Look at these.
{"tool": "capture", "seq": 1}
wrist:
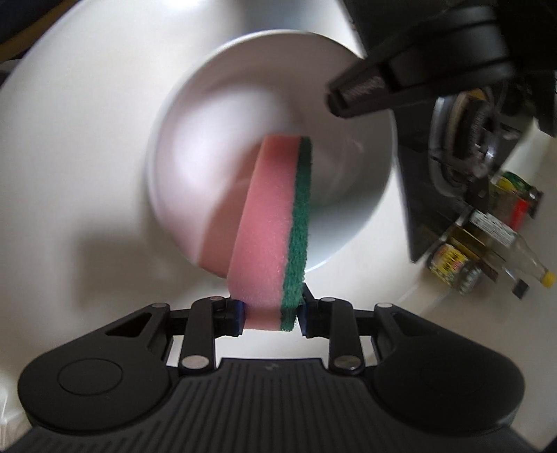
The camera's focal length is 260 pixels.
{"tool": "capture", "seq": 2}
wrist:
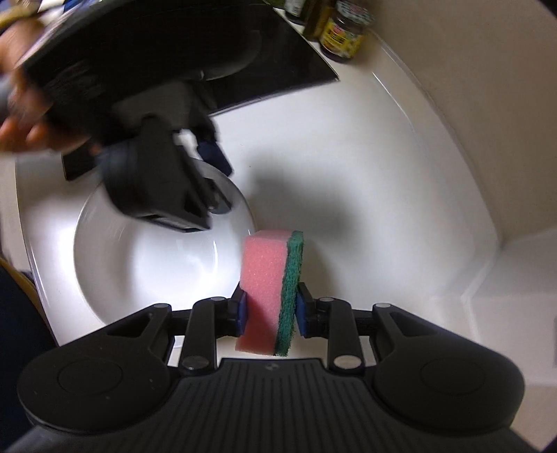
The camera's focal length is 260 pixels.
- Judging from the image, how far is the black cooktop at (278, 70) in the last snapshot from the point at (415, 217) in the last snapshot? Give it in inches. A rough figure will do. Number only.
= 11
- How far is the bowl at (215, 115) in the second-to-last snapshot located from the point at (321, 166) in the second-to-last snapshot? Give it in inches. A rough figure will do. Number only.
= 3
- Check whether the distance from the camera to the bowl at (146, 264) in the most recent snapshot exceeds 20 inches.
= no
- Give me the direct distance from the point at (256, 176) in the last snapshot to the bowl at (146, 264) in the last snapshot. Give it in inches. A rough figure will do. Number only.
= 6
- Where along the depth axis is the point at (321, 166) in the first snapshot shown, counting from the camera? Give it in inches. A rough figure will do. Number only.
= 7
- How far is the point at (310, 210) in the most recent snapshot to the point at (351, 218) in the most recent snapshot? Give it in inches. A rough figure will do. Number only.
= 2
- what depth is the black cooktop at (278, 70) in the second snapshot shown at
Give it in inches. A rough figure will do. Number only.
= 13
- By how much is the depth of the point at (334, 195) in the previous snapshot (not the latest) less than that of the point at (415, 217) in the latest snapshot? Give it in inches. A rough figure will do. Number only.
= 6
